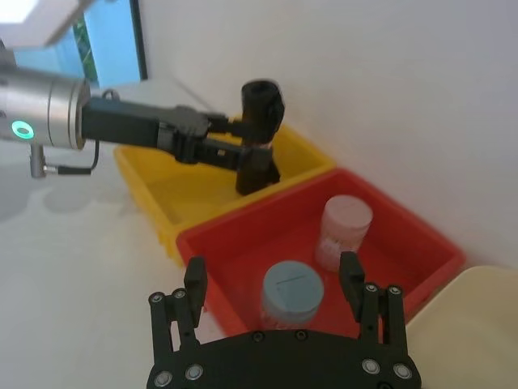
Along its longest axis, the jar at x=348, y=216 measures 87 millimeters.
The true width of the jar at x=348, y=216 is 43 millimeters.
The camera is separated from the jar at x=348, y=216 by 327 millimeters.
